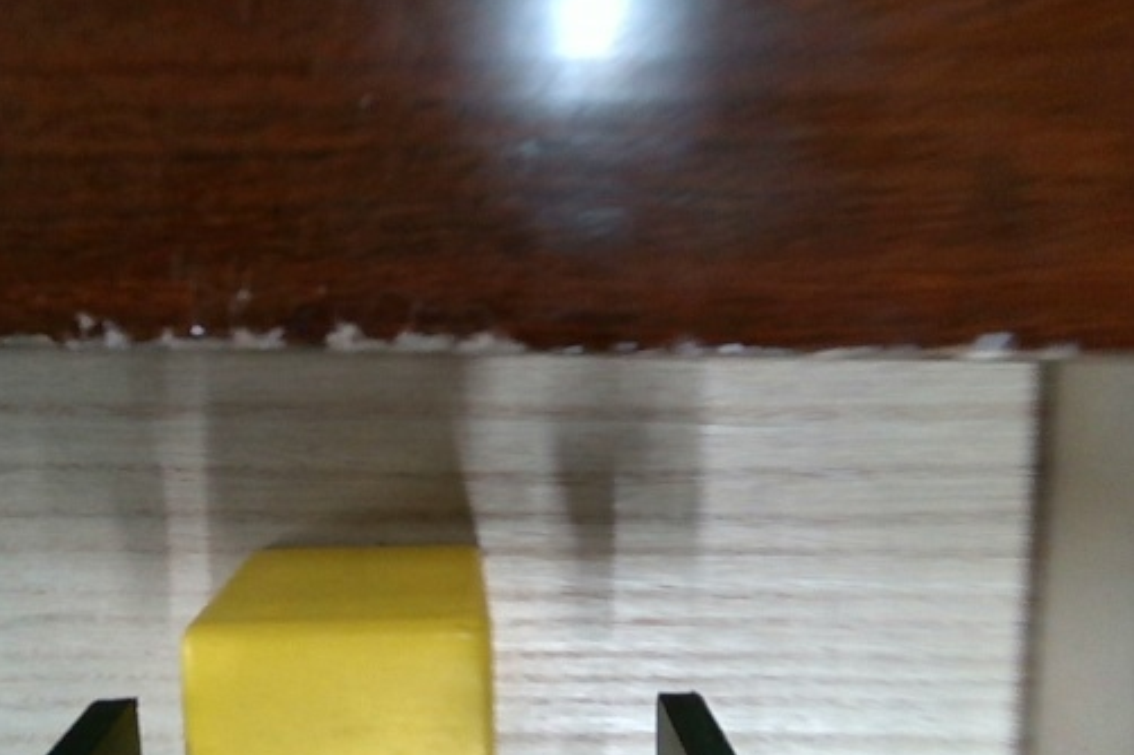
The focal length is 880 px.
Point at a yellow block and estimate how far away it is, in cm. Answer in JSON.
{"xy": [339, 661], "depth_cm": 13.9}
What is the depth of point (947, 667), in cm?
18.9
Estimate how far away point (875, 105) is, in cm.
9.5
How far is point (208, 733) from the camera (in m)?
0.139
